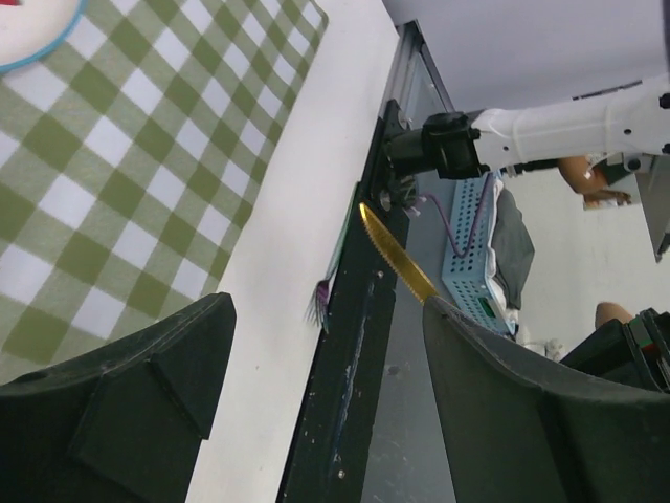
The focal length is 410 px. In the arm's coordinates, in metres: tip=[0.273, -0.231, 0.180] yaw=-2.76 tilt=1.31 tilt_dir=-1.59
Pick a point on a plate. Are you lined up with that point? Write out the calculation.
Plate: at (34, 25)
Going straight down, the gripper lands at: (97, 312)
Offset right in the image ≈ -0.059 m
Offset up in the image ≈ 0.155 m
Image right, in the arm's axes = (cos(yaw), sin(yaw)) = (cos(-2.76), sin(-2.76)) = (-0.928, -0.372)
Image up, in the arm's axes = (-sin(yaw), cos(yaw)) = (0.372, -0.928)
Move = offset right × image right + offset up × image up = -0.059 × (-0.928, -0.372) + 0.155 × (0.372, -0.928) = (0.112, -0.122) m
New position = tip + move = (0.273, -0.231) + (0.112, -0.122) = (0.385, -0.353) m
Distance to move = √(0.112² + (-0.122)²) = 0.166 m
Lined up (within 0.02 m)? 0.166 ≥ 0.02, so no
